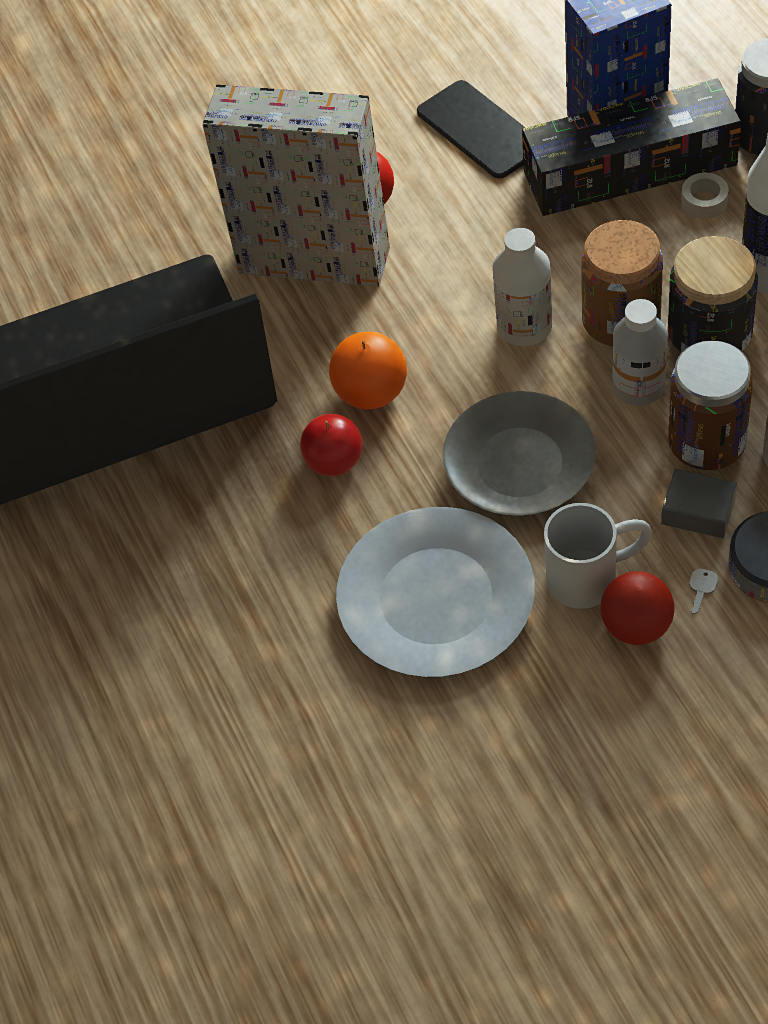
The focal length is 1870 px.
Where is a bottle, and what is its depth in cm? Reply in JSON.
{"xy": [639, 354], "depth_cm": 179.5}
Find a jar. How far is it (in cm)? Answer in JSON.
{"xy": [712, 293], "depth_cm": 179.9}
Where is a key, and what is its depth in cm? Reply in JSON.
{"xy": [702, 586], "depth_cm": 173.4}
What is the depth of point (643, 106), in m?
1.998
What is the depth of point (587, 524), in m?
1.730
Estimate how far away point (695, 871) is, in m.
1.583
